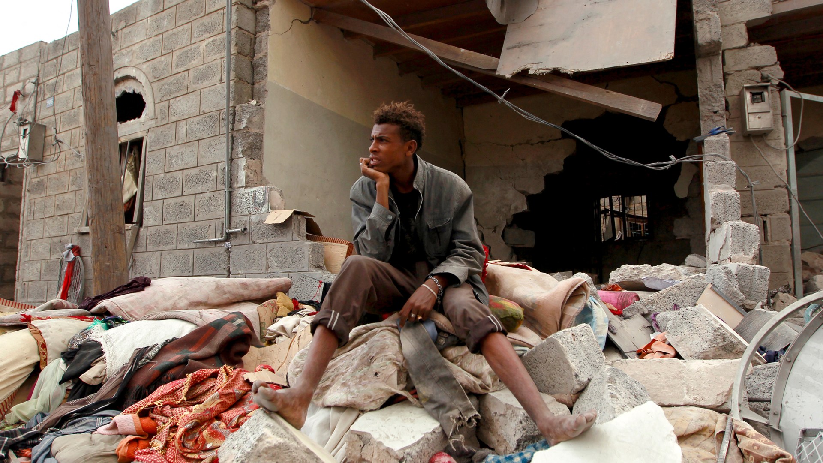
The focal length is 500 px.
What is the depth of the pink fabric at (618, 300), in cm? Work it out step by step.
Opposite edges: (600, 298), (640, 299)
Actual size ≈ 34.3 cm
Apparent size = √((640 - 600)² + (299 - 298)²) = 40 px
Distance from the camera = focal length × actual size / apparent size = 500 × 34.3 / 40 = 428.8 cm
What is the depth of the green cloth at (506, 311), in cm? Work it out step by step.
Opposite edges: (490, 294), (517, 328)
Actual size ≈ 22.3 cm
Apparent size = √((517 - 490)² + (328 - 294)²) = 43 px
Distance from the camera = focal length × actual size / apparent size = 500 × 22.3 / 43 = 259.3 cm
